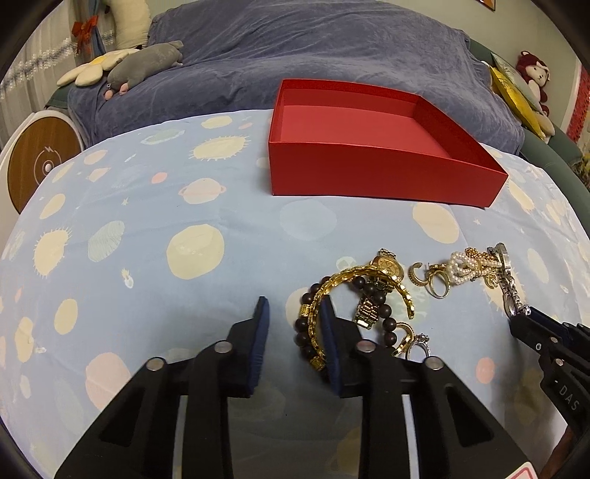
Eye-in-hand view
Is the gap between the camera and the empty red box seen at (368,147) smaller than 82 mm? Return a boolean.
false
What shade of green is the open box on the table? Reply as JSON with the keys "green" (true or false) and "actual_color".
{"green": false, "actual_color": "red"}
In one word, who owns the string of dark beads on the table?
Unknown
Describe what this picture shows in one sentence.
Black gripper jaws are near a pile of jewelry and an open red box on a table with a light blue patterned cover, with a draped sofa and soft toys behind.
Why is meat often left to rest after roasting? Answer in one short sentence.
Resting helps the meat keep more of its juices when it is cut.
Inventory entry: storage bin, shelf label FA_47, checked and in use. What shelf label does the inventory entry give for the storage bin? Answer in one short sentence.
The shelf label is FA_47.
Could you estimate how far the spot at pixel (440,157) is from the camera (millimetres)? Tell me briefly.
Around 148 mm.
